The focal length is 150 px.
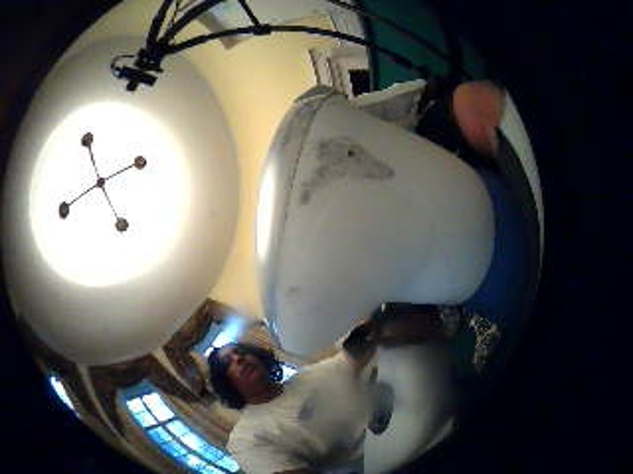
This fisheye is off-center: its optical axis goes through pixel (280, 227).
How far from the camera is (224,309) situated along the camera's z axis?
9.065ft

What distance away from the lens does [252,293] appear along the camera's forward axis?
9.707ft
